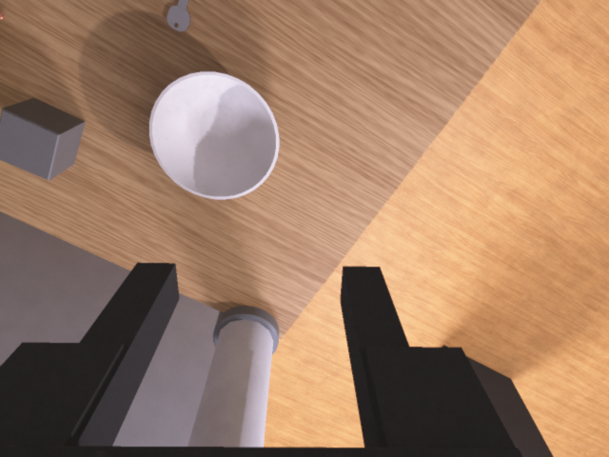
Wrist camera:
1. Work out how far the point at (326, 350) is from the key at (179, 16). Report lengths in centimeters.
approximately 133.9 centimeters
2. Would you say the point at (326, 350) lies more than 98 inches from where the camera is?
no
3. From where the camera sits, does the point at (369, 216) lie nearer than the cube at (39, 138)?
no
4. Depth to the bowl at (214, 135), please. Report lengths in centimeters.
approximately 44.5 centimeters
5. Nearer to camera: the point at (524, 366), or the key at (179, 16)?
the key at (179, 16)
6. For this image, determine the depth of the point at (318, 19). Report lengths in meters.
approximately 0.395 meters
